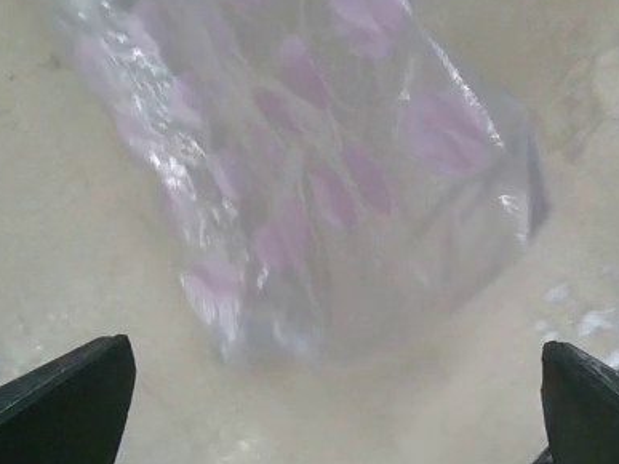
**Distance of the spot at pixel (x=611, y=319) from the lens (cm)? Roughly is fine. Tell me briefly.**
The spot at pixel (x=611, y=319) has a depth from the camera of 38cm.

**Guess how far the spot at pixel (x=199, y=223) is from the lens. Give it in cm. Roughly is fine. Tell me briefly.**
From the viewpoint of this photo, the spot at pixel (x=199, y=223) is 41cm away.

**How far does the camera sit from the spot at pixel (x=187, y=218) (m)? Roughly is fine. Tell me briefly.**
Along the camera's viewing axis, the spot at pixel (x=187, y=218) is 0.41m out.

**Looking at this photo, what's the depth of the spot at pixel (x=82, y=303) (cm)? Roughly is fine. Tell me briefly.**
Along the camera's viewing axis, the spot at pixel (x=82, y=303) is 41cm out.

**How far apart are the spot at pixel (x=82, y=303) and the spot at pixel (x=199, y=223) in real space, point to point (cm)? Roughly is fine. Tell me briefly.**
Going straight from the spot at pixel (x=82, y=303) to the spot at pixel (x=199, y=223) covers 8cm.

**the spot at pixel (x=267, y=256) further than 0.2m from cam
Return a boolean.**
true

